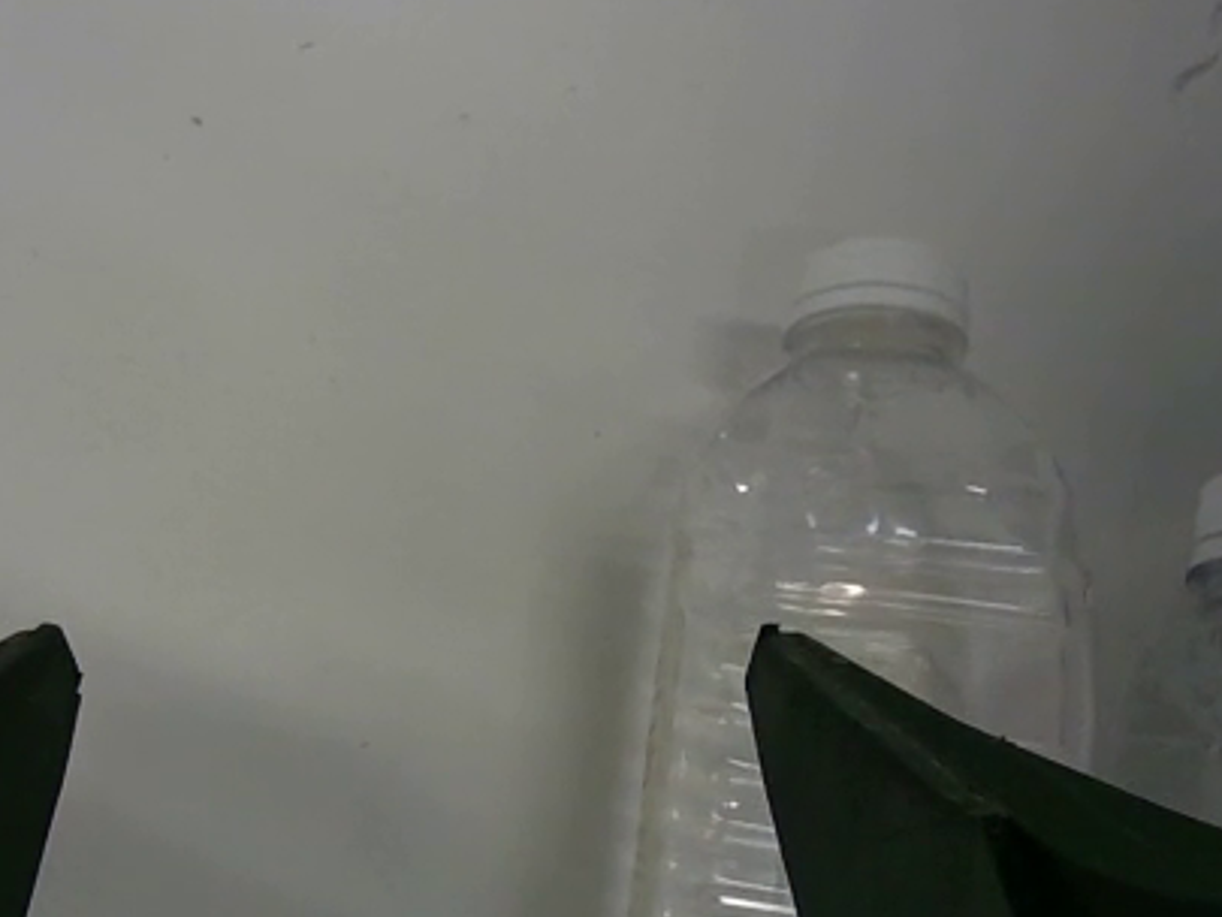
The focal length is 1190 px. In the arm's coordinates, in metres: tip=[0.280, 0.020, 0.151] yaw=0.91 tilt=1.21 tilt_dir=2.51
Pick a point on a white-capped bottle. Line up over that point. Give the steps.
White-capped bottle: at (876, 508)
Spot straight below the gripper: (469, 782)
Gap right in the image ~ 0.084 m
Gap up in the image ~ 0.044 m
Image right, in the arm's axes = (cos(yaw), sin(yaw)) = (cos(0.91), sin(0.91)) = (0.614, 0.790)
Image up, in the arm's axes = (-sin(yaw), cos(yaw)) = (-0.790, 0.614)
Move = gap right * image right + gap up * image up = 0.084 * (0.614, 0.790) + 0.044 * (-0.790, 0.614) = (0.017, 0.093) m
Goal = tip + move = (0.280, 0.020) + (0.017, 0.093) = (0.297, 0.113) m
Length of the move = sqrt(0.017**2 + 0.093**2) = 0.095 m
Lined up before moving (within 0.02 m)? 0.095 >= 0.02, so no
